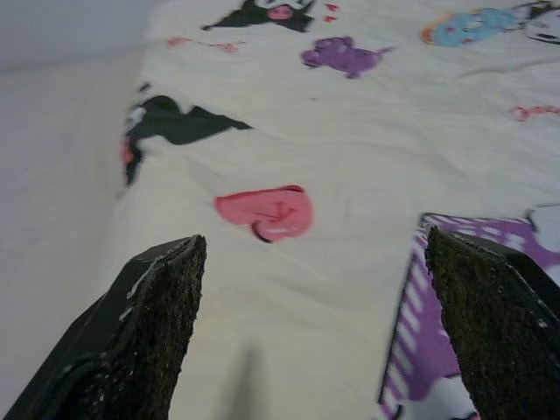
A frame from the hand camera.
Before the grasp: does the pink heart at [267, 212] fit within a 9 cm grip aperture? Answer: Yes
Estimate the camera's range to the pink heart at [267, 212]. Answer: 27.2 cm from the camera.
